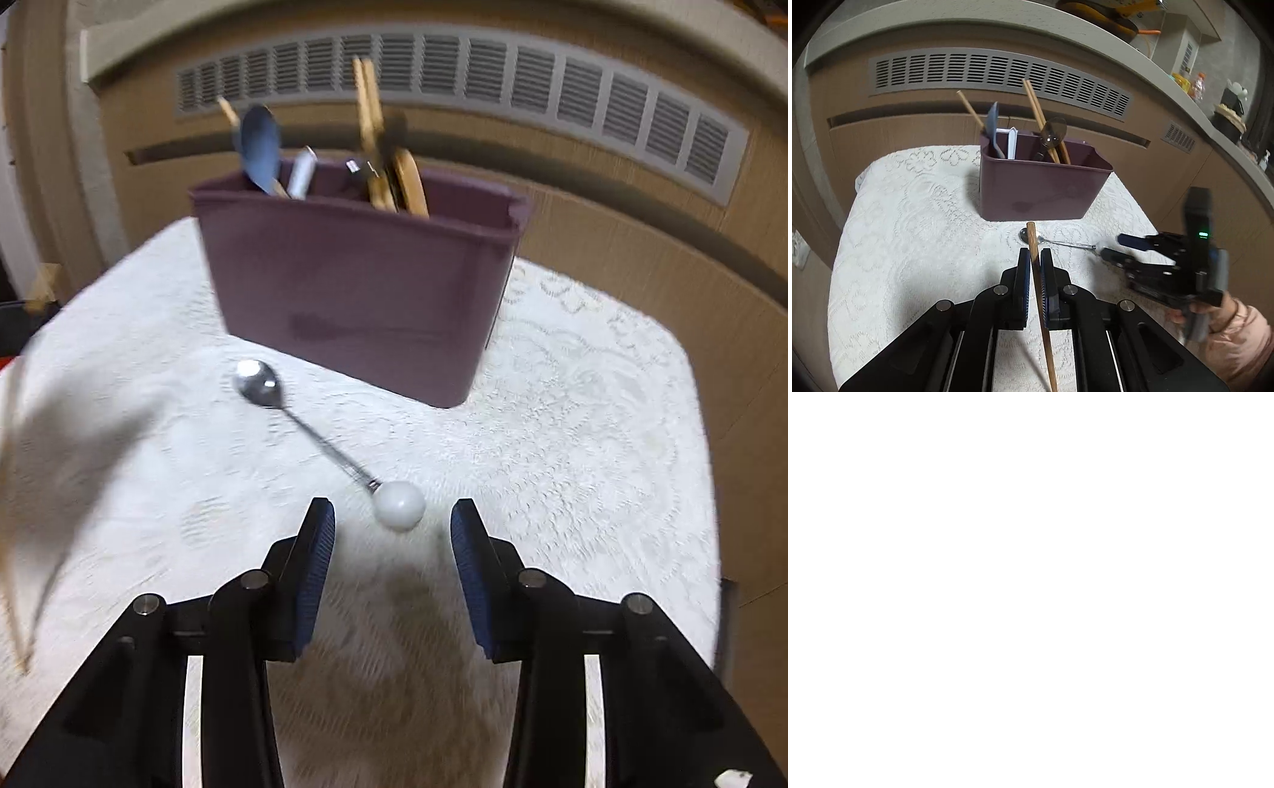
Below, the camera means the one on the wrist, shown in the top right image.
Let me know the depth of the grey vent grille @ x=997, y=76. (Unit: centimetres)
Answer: Approximately 27.8cm.
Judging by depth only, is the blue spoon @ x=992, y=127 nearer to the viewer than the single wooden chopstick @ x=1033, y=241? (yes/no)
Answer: No.
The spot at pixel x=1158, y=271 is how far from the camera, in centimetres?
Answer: Approximately 17.5cm.
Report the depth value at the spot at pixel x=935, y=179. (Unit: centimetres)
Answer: Approximately 29.8cm.
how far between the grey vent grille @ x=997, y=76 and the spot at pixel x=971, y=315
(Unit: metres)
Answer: Approximately 0.355m.
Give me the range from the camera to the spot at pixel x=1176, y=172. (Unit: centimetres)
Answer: Approximately 65.3cm.
